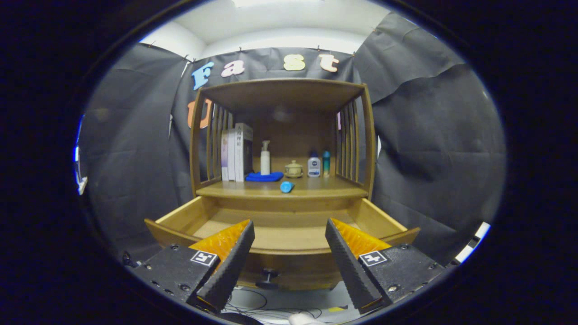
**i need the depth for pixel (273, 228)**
39.3 centimeters.

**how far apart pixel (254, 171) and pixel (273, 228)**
38.6 centimeters.

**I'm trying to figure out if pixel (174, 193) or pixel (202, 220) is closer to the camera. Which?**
Pixel (202, 220).

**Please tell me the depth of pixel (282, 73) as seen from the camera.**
95.4 centimeters.

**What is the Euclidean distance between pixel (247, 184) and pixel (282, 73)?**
102.9 centimeters.

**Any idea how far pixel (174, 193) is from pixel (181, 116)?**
75.3 centimeters.

